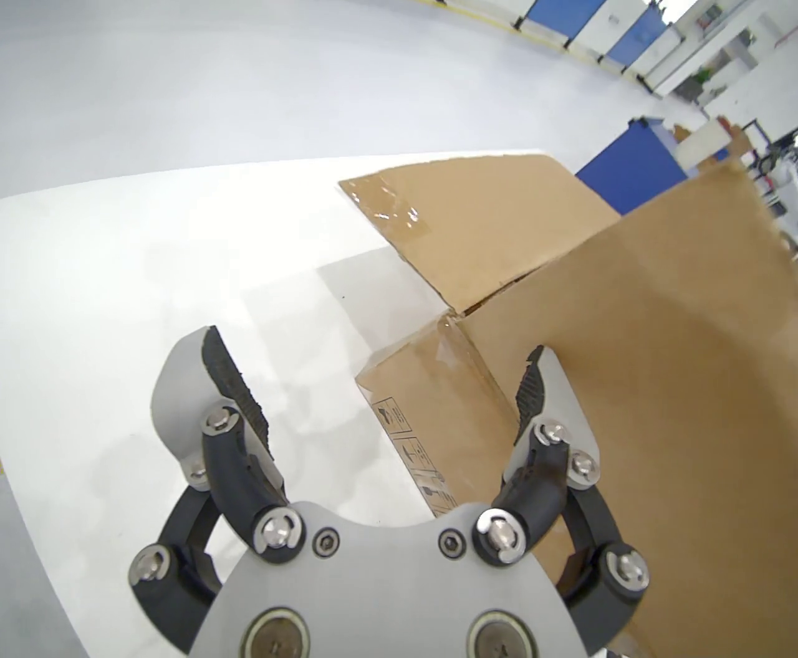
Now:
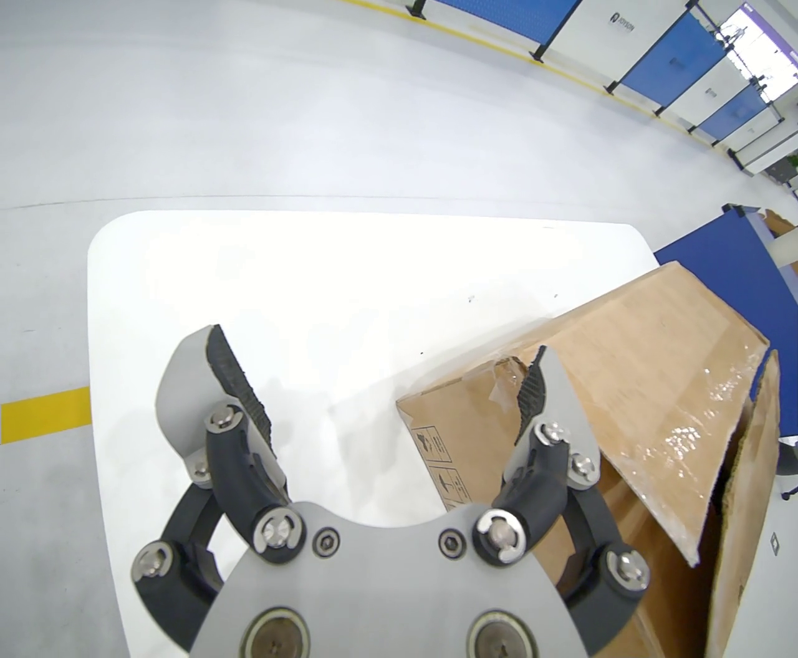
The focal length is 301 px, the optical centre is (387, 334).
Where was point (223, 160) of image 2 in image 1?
[114, 147]
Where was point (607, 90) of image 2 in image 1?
[514, 26]
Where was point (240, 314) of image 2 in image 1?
[130, 285]
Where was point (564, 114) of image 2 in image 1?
[475, 55]
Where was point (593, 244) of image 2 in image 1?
hidden
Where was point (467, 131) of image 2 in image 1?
[379, 82]
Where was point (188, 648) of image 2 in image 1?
on the gripper
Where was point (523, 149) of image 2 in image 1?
[439, 95]
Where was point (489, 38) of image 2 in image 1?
out of view
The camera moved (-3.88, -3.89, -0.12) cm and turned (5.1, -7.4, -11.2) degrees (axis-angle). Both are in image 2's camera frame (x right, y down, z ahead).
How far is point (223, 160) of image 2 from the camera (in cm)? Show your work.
In image 1: (114, 147)
Lens distortion: too large to triangulate
Estimated depth ≈ 110.4 cm
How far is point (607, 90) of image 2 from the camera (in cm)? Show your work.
In image 1: (514, 26)
Lens distortion: too large to triangulate
Estimated depth ≈ 339.9 cm
